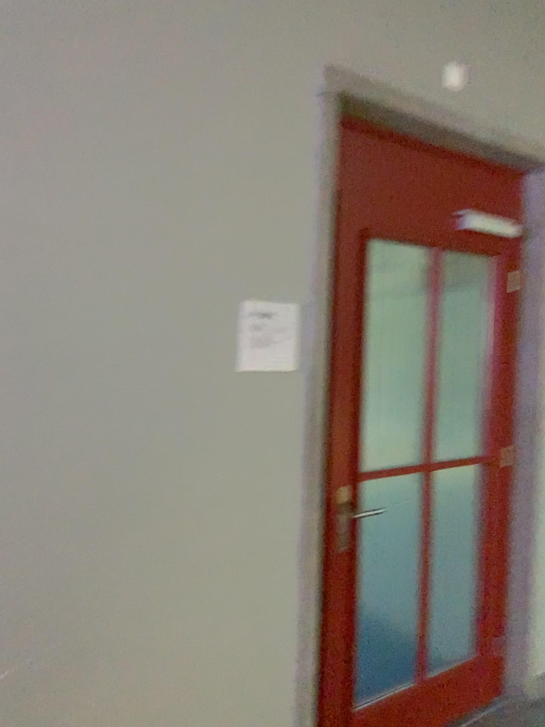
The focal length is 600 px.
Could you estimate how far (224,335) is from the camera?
175 centimetres

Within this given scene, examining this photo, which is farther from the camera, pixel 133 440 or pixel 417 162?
pixel 417 162

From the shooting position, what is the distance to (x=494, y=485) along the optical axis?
278 cm

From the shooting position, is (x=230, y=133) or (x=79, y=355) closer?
(x=79, y=355)

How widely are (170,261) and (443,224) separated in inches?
48.8

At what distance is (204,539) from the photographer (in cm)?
173

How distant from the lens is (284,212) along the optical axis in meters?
1.85

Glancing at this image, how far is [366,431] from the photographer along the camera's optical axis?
86.8 inches

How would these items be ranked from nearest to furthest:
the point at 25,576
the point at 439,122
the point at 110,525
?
the point at 25,576
the point at 110,525
the point at 439,122

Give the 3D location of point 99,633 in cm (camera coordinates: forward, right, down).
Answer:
(156, -44, 72)

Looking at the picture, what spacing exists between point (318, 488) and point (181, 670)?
2.23 feet

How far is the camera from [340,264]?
81.3 inches

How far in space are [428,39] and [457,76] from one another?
0.18 meters

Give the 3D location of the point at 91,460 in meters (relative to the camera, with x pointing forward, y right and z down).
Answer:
(1.53, -0.46, 0.26)

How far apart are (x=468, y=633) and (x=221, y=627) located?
5.02ft

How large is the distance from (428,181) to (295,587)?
61.9 inches

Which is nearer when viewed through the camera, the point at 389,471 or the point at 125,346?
the point at 125,346

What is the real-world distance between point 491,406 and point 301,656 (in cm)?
150

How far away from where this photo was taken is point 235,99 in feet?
5.69

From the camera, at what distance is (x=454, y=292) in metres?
2.97

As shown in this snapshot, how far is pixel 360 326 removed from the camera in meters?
2.13

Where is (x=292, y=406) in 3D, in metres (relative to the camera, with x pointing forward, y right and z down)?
(1.90, 0.07, 0.16)

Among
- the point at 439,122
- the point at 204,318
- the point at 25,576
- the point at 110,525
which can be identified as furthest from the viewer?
the point at 439,122
